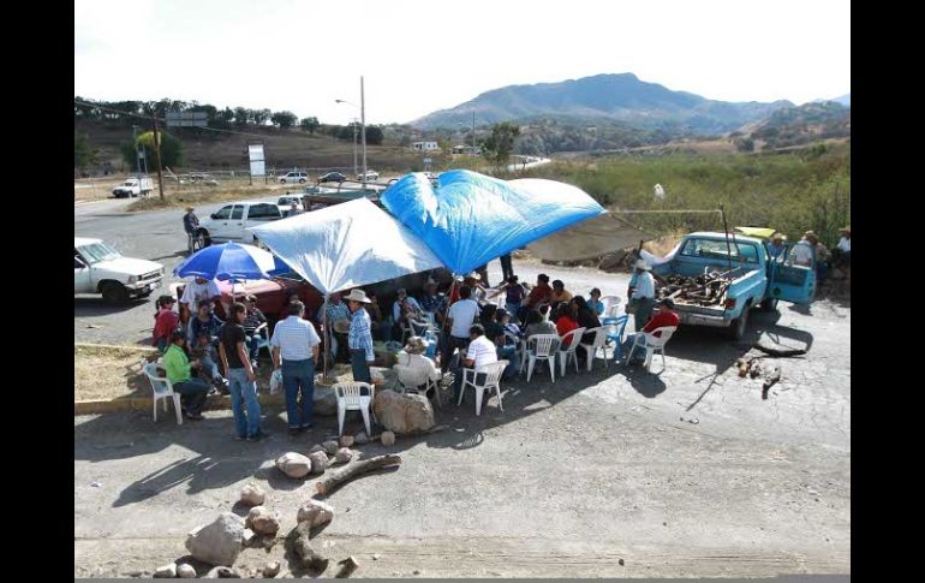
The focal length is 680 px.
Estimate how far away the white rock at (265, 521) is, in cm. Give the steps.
Edge pixels: (246, 521), (279, 521)
True size ≈ 28.7 cm
Size in pixels = 279 - 246 = 33 px
Distance from the camera = focal length × true size / size in pixels = 680 × 28.7 / 33 = 591.4 cm
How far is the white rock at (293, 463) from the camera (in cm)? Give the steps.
Edge pixels: (274, 465), (312, 465)
True size ≈ 38.3 cm
Size in pixels = 312 - 274 = 38 px
Distance from the camera = focal length × true size / size in pixels = 680 × 38.3 / 38 = 685.4 cm
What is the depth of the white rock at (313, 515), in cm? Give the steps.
Edge pixels: (297, 514), (334, 514)
True size ≈ 33.4 cm
Size in pixels = 334 - 297 = 37 px
Distance from the camera = focal length × true size / size in pixels = 680 × 33.4 / 37 = 613.8 cm
